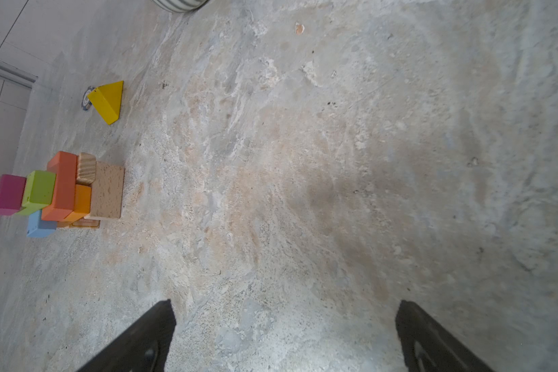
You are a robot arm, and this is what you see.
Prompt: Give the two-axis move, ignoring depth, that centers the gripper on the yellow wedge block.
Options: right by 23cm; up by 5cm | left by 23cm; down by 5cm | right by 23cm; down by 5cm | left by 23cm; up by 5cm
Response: left by 23cm; up by 5cm

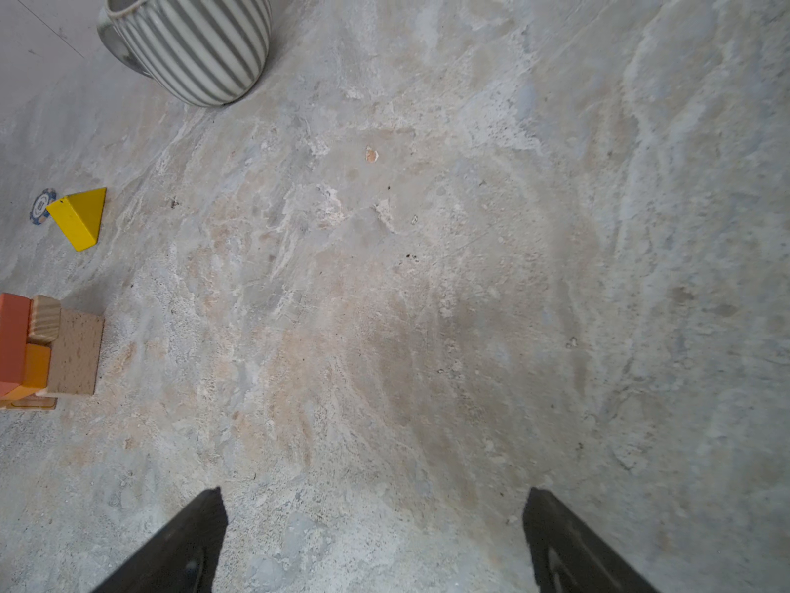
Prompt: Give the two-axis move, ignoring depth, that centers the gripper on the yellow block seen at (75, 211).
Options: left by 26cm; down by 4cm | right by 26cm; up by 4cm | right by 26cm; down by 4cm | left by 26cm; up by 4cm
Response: left by 26cm; up by 4cm

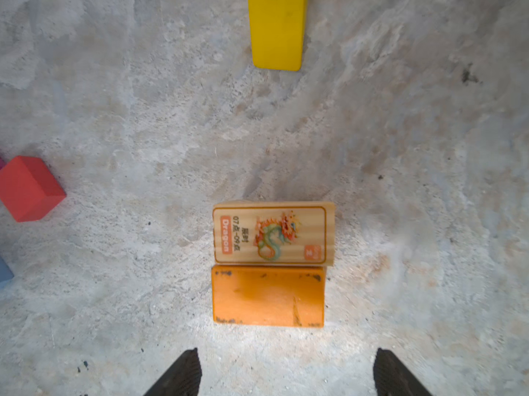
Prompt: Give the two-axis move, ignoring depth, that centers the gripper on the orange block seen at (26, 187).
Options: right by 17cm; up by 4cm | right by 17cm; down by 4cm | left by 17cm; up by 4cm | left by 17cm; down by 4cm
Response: left by 17cm; up by 4cm

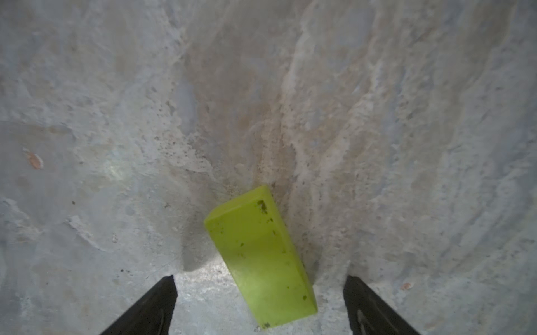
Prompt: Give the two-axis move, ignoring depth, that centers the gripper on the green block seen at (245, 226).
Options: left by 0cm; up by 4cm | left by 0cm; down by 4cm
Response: left by 0cm; up by 4cm

